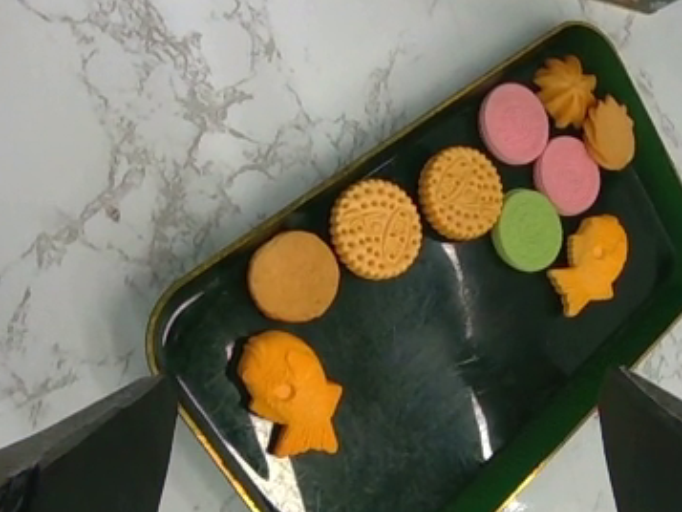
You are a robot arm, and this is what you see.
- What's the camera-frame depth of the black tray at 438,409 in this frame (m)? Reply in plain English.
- The depth of the black tray at 438,409 is 0.374 m.
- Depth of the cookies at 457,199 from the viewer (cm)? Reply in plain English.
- In this image, the depth of the cookies at 457,199 is roughly 37.8 cm.
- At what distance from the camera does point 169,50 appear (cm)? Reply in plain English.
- The range from the camera to point 169,50 is 33.9 cm.
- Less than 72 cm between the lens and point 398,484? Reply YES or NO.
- YES
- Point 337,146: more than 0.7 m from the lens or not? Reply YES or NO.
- NO
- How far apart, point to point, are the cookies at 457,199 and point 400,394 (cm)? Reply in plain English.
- Between the cookies at 457,199 and point 400,394, the distance is 10.2 cm.
